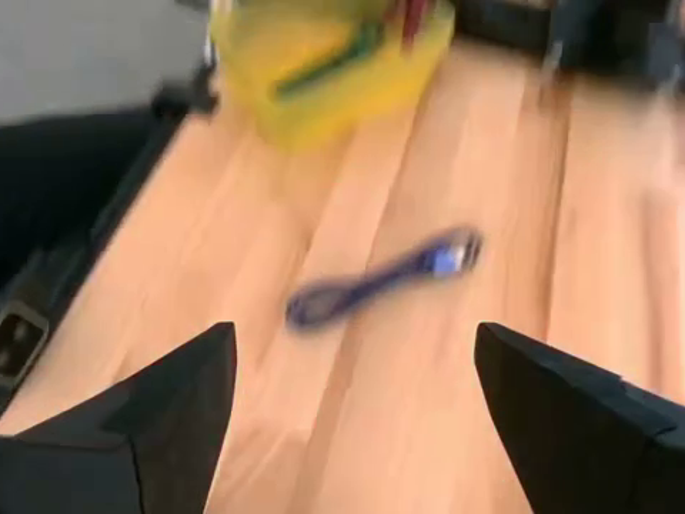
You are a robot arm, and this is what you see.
Query: How far does the yellow bin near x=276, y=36 sit to either side of the jaws, in mm?
Result: 53 to the left
Query: How far away from the viewer does the yellow bin sit, in mm? Digits only.
Result: 436
